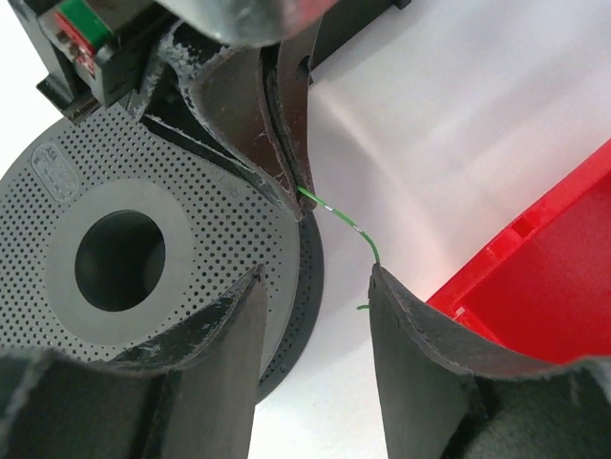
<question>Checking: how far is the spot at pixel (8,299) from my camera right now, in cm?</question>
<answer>23 centimetres</answer>
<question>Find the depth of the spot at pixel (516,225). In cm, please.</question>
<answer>17 centimetres</answer>
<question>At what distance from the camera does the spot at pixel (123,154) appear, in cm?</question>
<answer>23 centimetres</answer>
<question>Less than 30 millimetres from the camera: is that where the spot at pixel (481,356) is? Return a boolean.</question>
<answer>False</answer>
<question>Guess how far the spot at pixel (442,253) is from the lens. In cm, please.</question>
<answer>24 centimetres</answer>
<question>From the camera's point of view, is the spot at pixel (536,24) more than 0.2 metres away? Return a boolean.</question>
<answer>True</answer>
